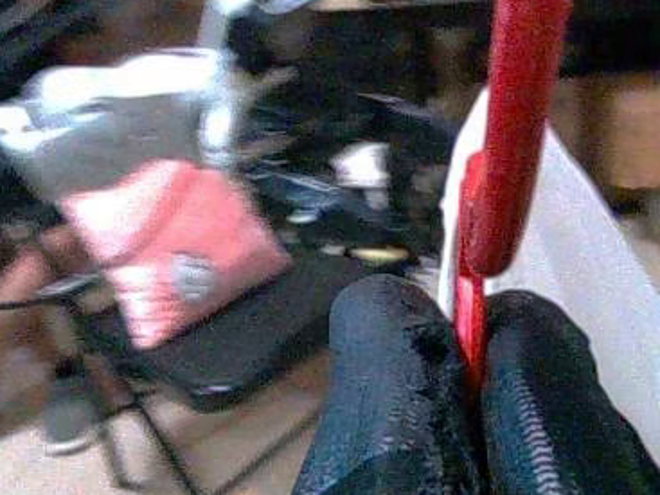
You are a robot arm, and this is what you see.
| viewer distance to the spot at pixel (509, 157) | 6.5 cm |
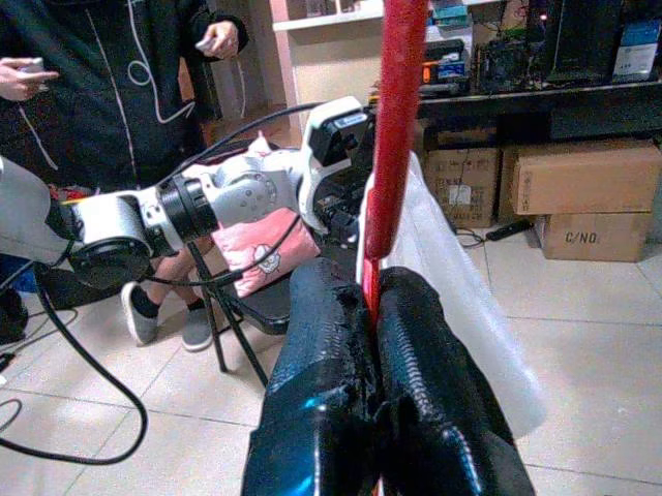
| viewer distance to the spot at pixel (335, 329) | 7.0 cm |
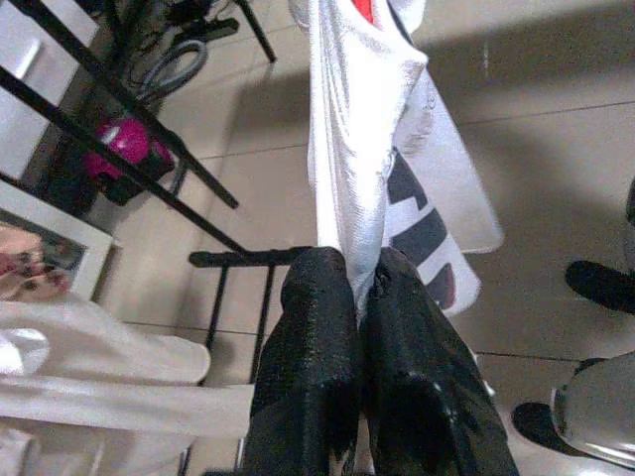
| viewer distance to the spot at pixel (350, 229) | 7.6 cm |
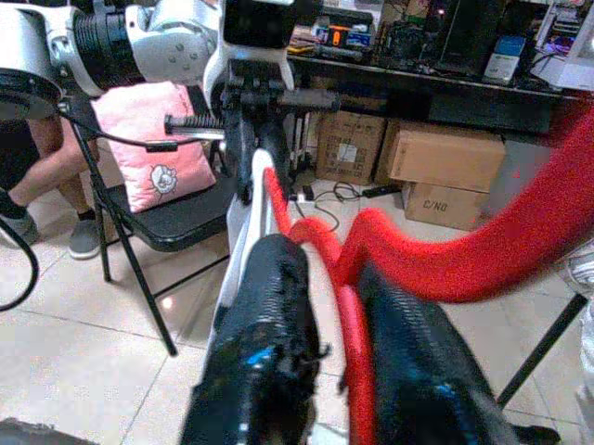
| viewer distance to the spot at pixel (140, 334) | 104.1 cm |
